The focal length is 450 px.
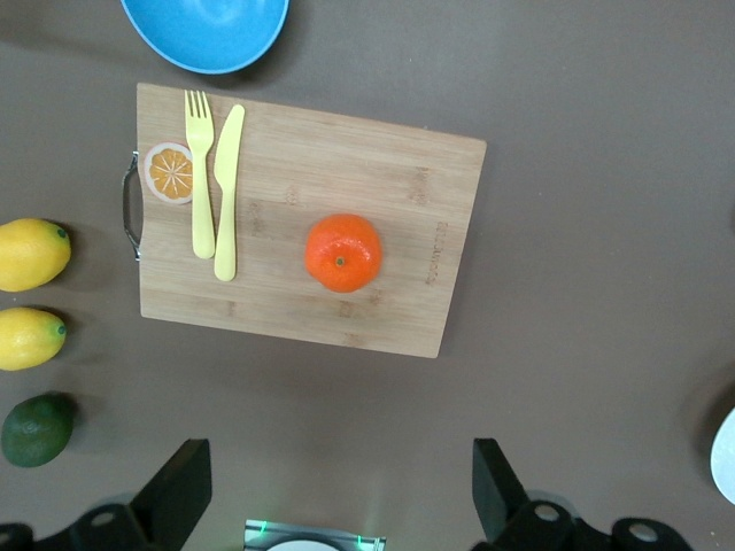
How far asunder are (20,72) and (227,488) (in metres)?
0.506

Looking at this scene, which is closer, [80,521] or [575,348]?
[80,521]

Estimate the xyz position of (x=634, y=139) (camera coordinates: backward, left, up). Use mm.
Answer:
(-435, -259, 139)

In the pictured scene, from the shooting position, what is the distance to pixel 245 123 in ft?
1.360

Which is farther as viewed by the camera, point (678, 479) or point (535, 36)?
point (678, 479)

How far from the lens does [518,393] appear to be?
52.9cm

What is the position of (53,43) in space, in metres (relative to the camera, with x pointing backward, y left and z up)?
(-0.398, 0.286, 0.214)

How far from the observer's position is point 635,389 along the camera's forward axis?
0.531m

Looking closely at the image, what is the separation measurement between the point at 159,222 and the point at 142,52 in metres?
0.155

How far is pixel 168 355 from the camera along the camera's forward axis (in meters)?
0.504

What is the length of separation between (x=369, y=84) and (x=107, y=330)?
1.263ft

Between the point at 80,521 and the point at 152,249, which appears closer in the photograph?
the point at 80,521

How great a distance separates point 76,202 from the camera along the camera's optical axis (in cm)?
44.5

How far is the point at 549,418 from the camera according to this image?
542 mm

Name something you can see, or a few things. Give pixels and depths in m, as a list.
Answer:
- orange (343, 251): 0.401 m

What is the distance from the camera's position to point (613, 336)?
0.507 m

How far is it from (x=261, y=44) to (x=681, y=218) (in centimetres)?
44.7

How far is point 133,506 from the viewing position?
0.114m
